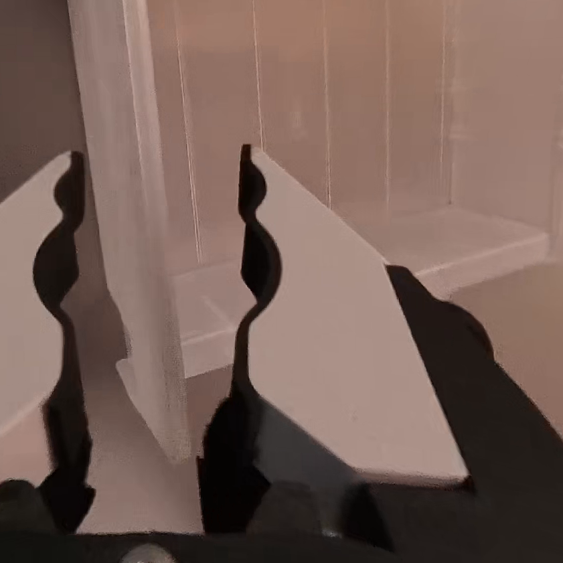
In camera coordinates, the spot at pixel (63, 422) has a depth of 72 millimeters.
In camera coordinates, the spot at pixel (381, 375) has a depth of 81 millimeters.
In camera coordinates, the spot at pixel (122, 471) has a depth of 243 millimeters.
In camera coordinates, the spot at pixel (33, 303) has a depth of 81 millimeters.
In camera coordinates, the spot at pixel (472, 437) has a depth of 76 millimeters.
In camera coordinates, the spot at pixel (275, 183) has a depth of 117 millimeters.
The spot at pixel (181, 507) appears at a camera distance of 268 millimeters.
